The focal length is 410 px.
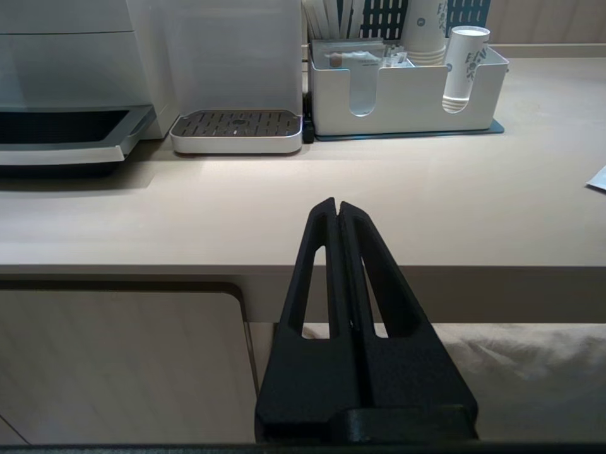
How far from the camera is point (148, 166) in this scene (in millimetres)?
572

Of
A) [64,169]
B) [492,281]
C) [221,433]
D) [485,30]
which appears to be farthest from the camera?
[221,433]

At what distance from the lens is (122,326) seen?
0.472 metres

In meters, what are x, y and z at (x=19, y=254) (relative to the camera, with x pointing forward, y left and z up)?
(0.431, 0.301, -0.029)

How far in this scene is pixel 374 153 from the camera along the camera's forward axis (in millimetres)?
589

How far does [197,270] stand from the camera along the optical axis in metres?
0.416

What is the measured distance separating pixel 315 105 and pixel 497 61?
26.7 cm

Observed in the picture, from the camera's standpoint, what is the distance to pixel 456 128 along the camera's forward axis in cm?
63.3

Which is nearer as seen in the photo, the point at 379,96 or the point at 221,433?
the point at 379,96

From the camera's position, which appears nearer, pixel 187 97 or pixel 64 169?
pixel 64 169

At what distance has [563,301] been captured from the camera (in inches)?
17.11

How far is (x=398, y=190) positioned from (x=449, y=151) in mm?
137

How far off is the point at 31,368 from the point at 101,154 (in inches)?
11.93

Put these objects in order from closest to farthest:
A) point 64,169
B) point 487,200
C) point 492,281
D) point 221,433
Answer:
point 492,281, point 487,200, point 64,169, point 221,433

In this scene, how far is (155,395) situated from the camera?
0.570 m

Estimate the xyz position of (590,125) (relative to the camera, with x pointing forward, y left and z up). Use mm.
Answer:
(661, -462, 164)

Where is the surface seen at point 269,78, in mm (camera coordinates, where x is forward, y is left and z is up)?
(613, 50, 221)

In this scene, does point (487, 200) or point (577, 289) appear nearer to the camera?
point (577, 289)

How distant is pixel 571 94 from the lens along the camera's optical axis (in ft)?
2.504

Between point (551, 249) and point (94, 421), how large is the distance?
676mm

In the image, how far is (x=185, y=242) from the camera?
44.0cm

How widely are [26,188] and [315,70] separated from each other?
413mm

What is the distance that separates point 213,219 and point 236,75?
0.844 ft
